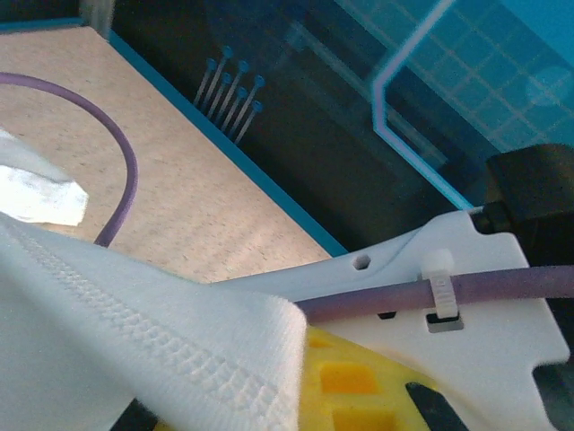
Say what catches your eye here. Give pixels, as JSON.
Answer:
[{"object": "t-shirt", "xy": [134, 332]}]

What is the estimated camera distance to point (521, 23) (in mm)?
379

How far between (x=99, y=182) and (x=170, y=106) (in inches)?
8.69

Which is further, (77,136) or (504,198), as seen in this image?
(77,136)

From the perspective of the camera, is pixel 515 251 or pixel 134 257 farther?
pixel 134 257

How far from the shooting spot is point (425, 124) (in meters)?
0.48

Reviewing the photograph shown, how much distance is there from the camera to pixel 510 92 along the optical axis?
41.4 centimetres

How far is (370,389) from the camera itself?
2.57 inches

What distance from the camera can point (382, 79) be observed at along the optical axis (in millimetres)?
478

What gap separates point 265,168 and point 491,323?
588 mm

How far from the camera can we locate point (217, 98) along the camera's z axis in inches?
24.92

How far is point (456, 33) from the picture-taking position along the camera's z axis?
0.41m

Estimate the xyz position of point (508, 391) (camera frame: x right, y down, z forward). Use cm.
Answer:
(5.1, 4.0, 7.9)

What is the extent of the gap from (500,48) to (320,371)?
0.47 meters

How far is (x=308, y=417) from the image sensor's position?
0.05 metres

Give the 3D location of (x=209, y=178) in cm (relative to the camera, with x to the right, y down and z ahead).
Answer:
(-12.8, -6.1, 57.7)

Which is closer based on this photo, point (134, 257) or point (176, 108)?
point (134, 257)

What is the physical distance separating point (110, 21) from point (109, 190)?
39.8 centimetres
